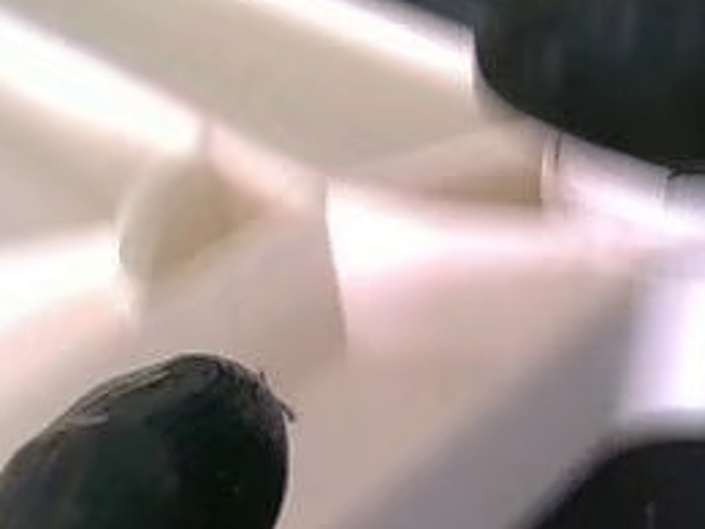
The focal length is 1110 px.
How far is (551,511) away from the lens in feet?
0.602

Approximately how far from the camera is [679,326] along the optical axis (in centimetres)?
16.9

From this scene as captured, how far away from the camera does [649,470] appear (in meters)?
0.188

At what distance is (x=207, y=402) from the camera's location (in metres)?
0.088

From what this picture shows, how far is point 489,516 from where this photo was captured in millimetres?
176

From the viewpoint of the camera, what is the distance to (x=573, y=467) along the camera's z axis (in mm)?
185

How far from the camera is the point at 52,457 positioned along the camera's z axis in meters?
0.075

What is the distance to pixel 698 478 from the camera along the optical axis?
0.186 m
